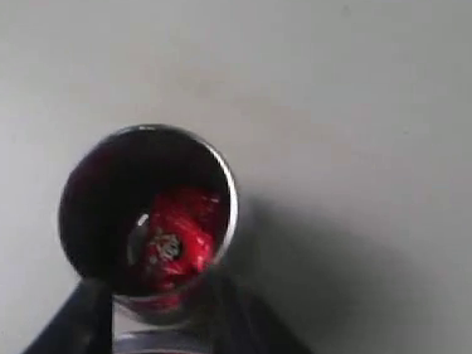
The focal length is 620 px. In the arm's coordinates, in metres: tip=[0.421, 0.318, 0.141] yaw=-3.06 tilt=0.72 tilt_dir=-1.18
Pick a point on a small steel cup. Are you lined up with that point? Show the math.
Small steel cup: at (142, 161)
Going straight down, the gripper lands at: (253, 348)
Error right in the image ≈ -0.036 m
Error up in the image ≈ 0.069 m
Image right, in the arm's axes = (cos(yaw), sin(yaw)) = (cos(-3.06), sin(-3.06)) = (-0.997, -0.082)
Image up, in the arm's axes = (-sin(yaw), cos(yaw)) = (0.082, -0.997)
Move = error right * image right + error up * image up = -0.036 * (-0.997, -0.082) + 0.069 * (0.082, -0.997) = (0.042, -0.066) m
New position = tip + move = (0.421, 0.318) + (0.042, -0.066) = (0.463, 0.252) m
Distance to move = sqrt(0.042^2 + (-0.066)^2) = 0.078 m
Lined up (within 0.02 m)? 0.078 >= 0.02, so no
